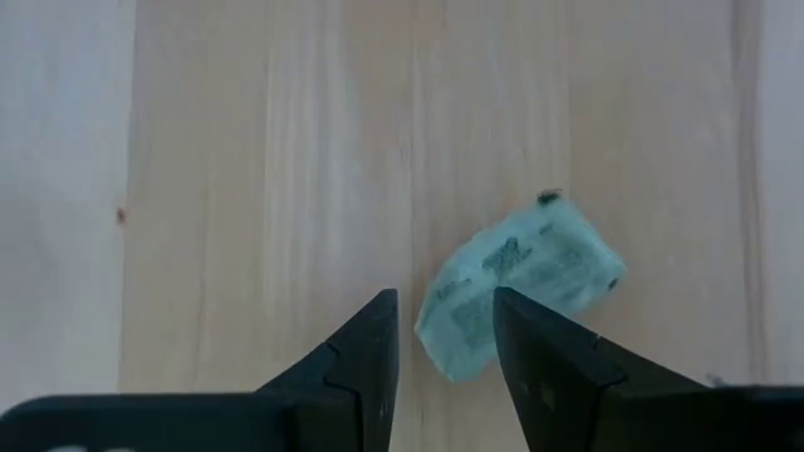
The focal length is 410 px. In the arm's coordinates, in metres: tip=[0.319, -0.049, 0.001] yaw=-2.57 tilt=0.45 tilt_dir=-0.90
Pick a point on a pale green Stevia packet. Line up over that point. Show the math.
Pale green Stevia packet: pixel (540, 255)
Going straight down, the gripper lands at: (441, 299)
Error right in the image ≈ 0.028 m
Error up in the image ≈ 0.013 m
Image right, in the arm's axes = (cos(yaw), sin(yaw)) = (cos(-2.57), sin(-2.57)) = (-0.841, -0.541)
Image up, in the arm's axes = (-sin(yaw), cos(yaw)) = (0.541, -0.841)
Move = error right × image right + error up × image up = 0.028 × (-0.841, -0.541) + 0.013 × (0.541, -0.841) = (-0.017, -0.026) m
Target = tip + move = (0.319, -0.049) + (-0.017, -0.026) = (0.302, -0.075) m
Distance to move = √((-0.017)² + (-0.026)²) = 0.031 m
Already lined up (within 0.02 m)? 0.031 ≥ 0.02, so no
